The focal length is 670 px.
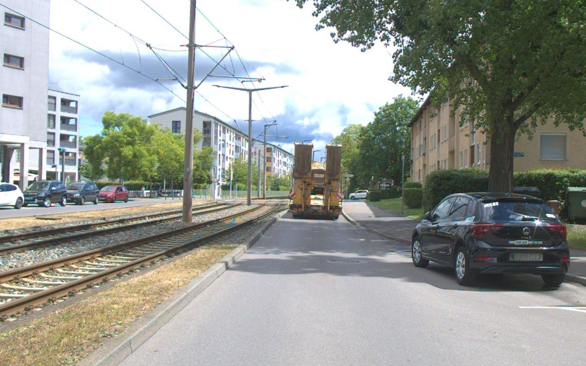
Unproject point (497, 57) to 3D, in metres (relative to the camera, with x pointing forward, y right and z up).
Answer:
(23.13, 7.21, 4.21)

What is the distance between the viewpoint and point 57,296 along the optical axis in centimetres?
963

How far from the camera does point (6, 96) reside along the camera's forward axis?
4873 centimetres

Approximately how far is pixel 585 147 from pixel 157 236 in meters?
22.6

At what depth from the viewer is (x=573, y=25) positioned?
1904 centimetres

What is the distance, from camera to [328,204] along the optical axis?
31688mm

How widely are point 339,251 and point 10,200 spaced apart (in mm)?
28628

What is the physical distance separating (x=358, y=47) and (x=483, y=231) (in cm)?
1555

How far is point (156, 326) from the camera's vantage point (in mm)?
6900

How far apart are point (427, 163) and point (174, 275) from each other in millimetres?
59724

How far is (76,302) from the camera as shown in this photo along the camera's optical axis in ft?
27.2

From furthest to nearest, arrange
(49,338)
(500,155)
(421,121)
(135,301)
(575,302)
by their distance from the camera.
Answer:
(421,121) > (500,155) > (575,302) > (135,301) > (49,338)

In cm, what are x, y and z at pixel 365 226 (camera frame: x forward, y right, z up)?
(2645, 289, -167)

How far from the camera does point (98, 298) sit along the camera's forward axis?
28.4 feet

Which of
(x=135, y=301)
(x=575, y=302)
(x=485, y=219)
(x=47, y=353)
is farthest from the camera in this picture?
(x=485, y=219)

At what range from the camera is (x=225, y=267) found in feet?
38.5

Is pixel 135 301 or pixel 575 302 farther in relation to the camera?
pixel 575 302

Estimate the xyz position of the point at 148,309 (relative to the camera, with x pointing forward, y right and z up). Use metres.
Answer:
(7.87, -1.68, -1.41)

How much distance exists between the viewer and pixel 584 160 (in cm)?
3259

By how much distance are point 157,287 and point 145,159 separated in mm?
55181

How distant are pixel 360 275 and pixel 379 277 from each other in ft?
1.29

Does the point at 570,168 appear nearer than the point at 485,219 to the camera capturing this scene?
No

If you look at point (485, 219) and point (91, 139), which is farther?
point (91, 139)
